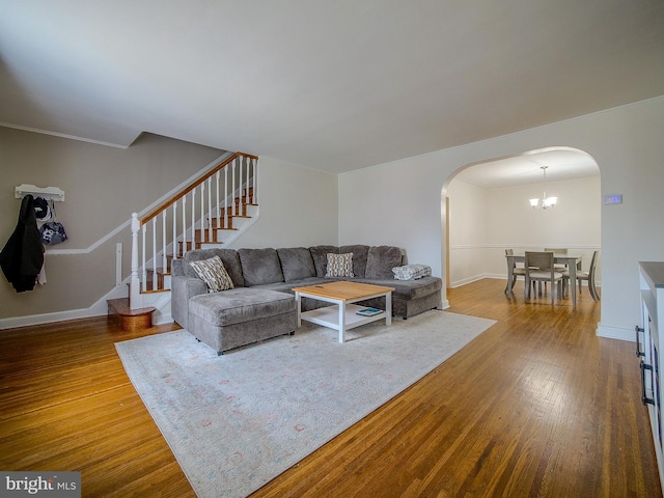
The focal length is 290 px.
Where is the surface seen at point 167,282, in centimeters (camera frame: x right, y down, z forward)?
(-222, 46, 391)

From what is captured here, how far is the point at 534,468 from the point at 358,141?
3.83m

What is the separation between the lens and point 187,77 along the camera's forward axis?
2477 mm

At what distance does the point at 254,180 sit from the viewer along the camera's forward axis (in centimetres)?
486

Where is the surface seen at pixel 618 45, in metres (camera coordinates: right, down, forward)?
(2.06, -1.47, 2.08)

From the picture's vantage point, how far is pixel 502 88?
2.66 m

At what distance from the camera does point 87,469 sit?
1358 millimetres

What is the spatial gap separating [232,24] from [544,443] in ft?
10.0

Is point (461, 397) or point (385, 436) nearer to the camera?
point (385, 436)

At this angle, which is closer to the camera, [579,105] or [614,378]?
[614,378]

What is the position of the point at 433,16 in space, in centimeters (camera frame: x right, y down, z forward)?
(63, -144, 179)

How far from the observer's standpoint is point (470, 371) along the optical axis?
2.39 meters

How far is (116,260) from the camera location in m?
4.39

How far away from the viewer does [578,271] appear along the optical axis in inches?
209

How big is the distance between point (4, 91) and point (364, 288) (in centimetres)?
414

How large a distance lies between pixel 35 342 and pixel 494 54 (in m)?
5.06

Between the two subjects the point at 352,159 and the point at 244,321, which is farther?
the point at 352,159

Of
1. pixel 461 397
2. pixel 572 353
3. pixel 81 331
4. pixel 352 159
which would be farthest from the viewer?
pixel 352 159

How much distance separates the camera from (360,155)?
483cm

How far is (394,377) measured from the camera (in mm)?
2271

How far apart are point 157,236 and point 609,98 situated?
19.5 feet

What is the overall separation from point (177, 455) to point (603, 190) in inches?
178

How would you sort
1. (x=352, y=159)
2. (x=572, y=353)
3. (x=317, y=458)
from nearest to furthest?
(x=317, y=458), (x=572, y=353), (x=352, y=159)
